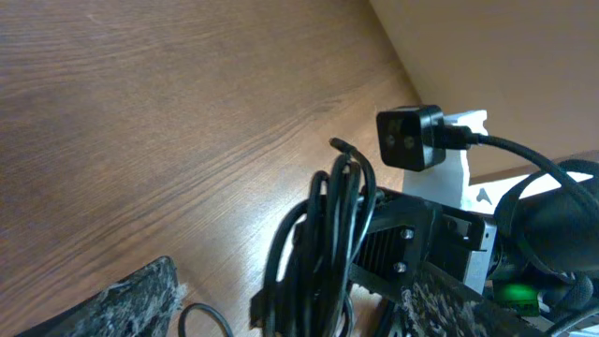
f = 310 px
As far as I can tell, the surface at (218, 52) is 412 mm from the camera.
The z-distance from the camera to the surface at (128, 26) is 337 mm.
Between the surface at (95, 229) and the surface at (182, 203), the lens is nearest to the surface at (95, 229).
The surface at (517, 133) is more remote from the camera than the surface at (398, 123) by 558 mm.
The segment joining the surface at (128, 26) and the surface at (218, 52) has a length of 111 mm.
Along the camera's viewing axis, the surface at (381, 173) is 605 mm out.
